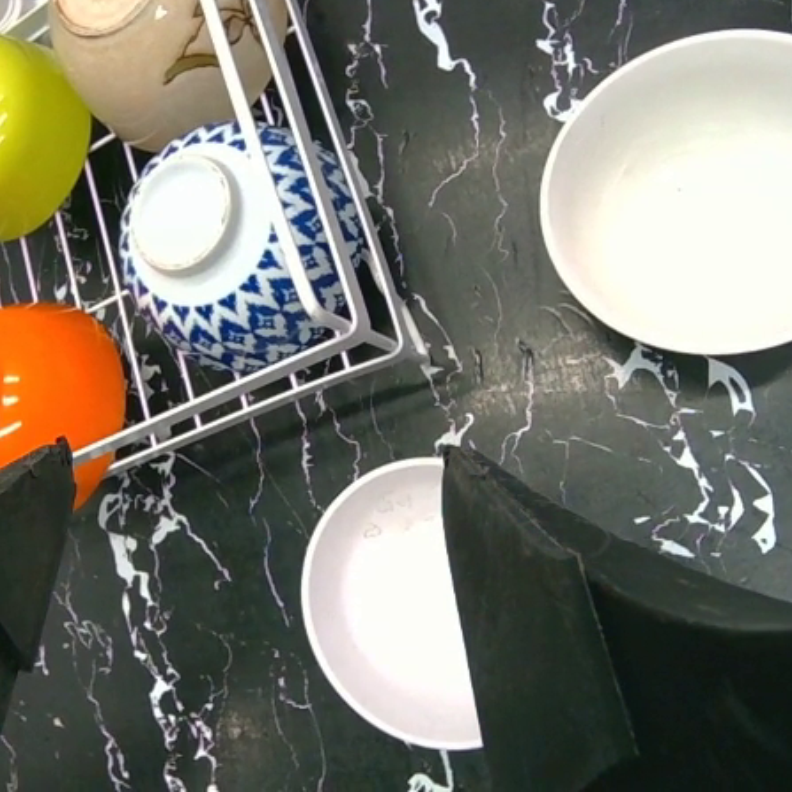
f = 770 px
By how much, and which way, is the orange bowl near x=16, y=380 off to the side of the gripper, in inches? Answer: About 4 in left, I think.
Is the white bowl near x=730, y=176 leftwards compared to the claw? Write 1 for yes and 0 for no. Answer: 0
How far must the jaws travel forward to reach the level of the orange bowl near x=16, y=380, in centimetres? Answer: I'd say 14 cm.
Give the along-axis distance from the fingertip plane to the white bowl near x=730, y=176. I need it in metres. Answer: I'd say 0.17 m.
